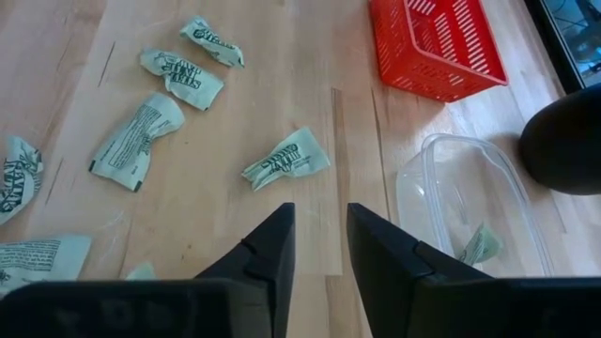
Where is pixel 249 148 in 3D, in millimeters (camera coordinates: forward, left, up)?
(213, 34, 13)

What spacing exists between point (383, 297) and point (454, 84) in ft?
0.881

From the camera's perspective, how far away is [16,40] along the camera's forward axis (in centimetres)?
17.9

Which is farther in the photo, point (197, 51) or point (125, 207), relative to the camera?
point (197, 51)

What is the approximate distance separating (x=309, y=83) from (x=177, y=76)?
105 mm

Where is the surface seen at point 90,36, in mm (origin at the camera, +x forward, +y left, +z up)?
(199, 136, 86)

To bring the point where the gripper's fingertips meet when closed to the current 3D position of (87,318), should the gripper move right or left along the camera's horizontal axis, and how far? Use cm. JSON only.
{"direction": "left", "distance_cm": 3.6}

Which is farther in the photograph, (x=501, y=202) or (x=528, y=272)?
(x=501, y=202)

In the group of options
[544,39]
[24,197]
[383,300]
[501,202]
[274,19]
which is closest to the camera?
[383,300]

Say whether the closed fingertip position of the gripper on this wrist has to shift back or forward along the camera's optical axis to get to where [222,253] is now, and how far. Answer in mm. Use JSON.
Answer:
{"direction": "forward", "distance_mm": 70}

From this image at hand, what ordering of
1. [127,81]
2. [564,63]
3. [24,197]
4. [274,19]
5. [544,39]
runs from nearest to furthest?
1. [24,197]
2. [127,81]
3. [274,19]
4. [564,63]
5. [544,39]

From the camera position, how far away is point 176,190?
0.600ft

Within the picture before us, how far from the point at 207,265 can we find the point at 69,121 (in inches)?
4.47

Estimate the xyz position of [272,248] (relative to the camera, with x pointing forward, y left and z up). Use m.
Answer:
(0.072, 0.006, -0.019)

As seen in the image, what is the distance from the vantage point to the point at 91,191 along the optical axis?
0.541ft

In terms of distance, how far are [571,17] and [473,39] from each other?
3780 mm

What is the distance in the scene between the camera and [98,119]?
18.0 cm

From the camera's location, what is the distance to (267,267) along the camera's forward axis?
0.064m

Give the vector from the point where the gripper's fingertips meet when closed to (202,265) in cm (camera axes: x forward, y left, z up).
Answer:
(6.3, 6.5, -3.6)

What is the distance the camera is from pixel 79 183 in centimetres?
16.4

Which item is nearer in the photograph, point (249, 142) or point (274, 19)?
point (249, 142)

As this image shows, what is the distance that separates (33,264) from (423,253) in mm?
167

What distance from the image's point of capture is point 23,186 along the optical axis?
0.145 metres

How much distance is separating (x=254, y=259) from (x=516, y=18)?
615mm

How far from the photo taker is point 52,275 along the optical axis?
0.140 meters

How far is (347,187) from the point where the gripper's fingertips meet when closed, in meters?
0.127

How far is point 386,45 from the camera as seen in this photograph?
11.41 inches
